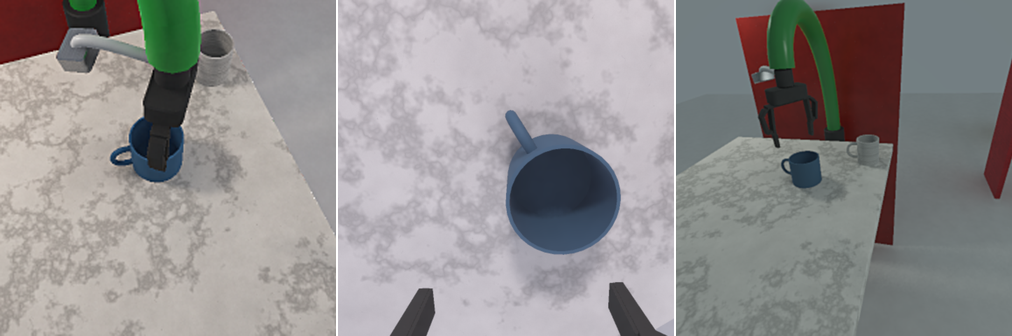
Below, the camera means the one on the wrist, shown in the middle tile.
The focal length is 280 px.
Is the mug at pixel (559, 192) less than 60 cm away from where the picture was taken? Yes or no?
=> yes
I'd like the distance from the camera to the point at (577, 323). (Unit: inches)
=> approximately 13.3 in
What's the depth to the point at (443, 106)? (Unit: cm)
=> approximately 28.8 cm
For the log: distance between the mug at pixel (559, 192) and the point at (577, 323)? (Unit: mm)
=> approximately 168 mm
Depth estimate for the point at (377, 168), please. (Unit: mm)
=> approximately 303 mm
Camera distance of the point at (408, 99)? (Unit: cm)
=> approximately 28.7 cm
